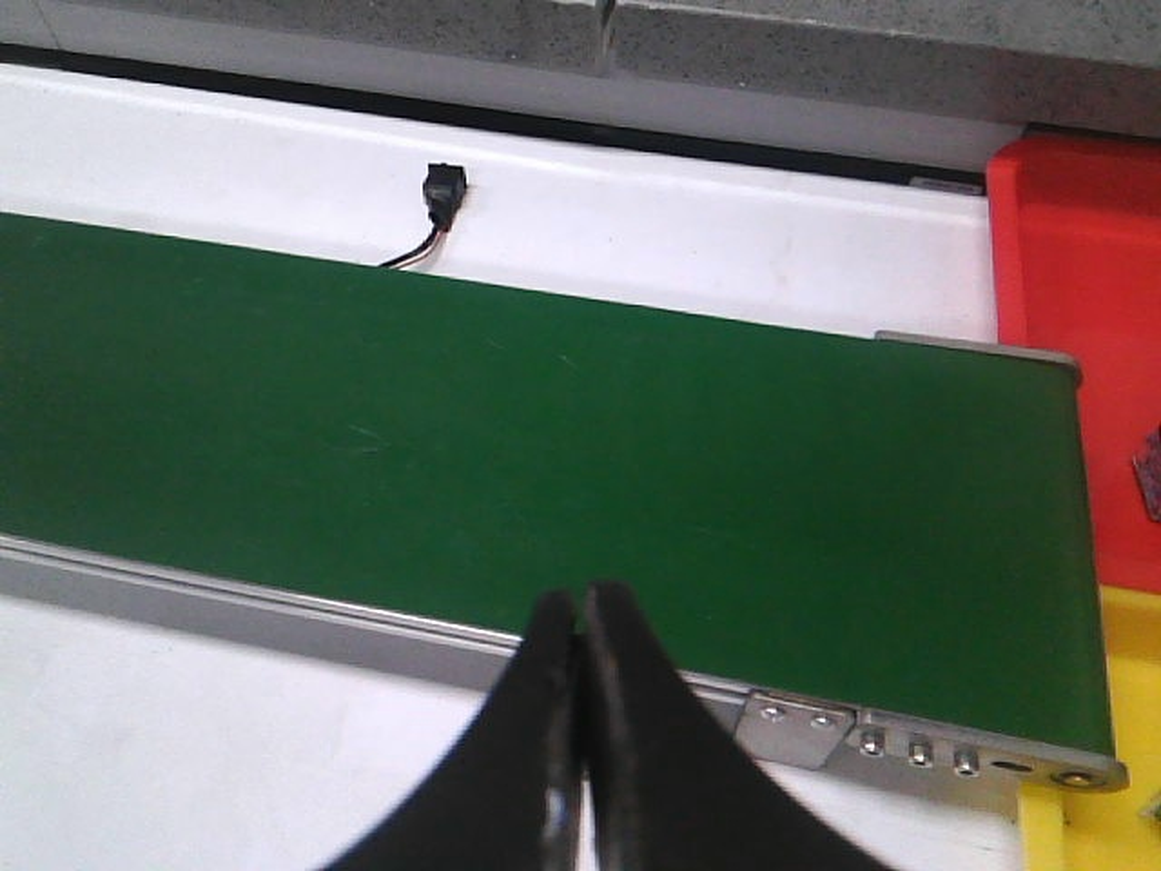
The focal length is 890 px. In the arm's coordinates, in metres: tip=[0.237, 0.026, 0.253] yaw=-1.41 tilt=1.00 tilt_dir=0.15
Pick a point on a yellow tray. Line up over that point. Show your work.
Yellow tray: at (1074, 830)
Going straight down, the gripper lands: below the image
Gap right in the image: about 0.173 m
Gap up in the image: about 0.028 m
Image right, in the arm's axes = (cos(yaw), sin(yaw)) = (cos(-1.41), sin(-1.41)) = (0.160, -0.987)
Image up, in the arm's axes = (-sin(yaw), cos(yaw)) = (0.987, 0.160)
Move = gap right * image right + gap up * image up = 0.173 * (0.160, -0.987) + 0.028 * (0.987, 0.160) = (0.055, -0.166) m
New position = tip + move = (0.237, 0.026) + (0.055, -0.166) = (0.292, -0.140) m
Length of the move = sqrt(0.055^2 + (-0.166)^2) = 0.175 m
Already lined up (within 0.02 m)? 0.175 >= 0.02, so no
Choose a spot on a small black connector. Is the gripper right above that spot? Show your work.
Small black connector: at (445, 185)
Going straight down, the gripper lands: below the image
Gap right in the image: about -0.073 m
Gap up in the image: about 0.353 m
Image right, in the arm's axes = (cos(yaw), sin(yaw)) = (cos(-1.41), sin(-1.41)) = (0.160, -0.987)
Image up, in the arm's axes = (-sin(yaw), cos(yaw)) = (0.987, 0.160)
Move = gap right * image right + gap up * image up = -0.073 * (0.160, -0.987) + 0.353 * (0.987, 0.160) = (0.337, 0.129) m
New position = tip + move = (0.237, 0.026) + (0.337, 0.129) = (0.574, 0.155) m
Length of the move = sqrt(0.337^2 + 0.129^2) = 0.361 m
Lined up (within 0.02 m)? 0.361 >= 0.02, so no
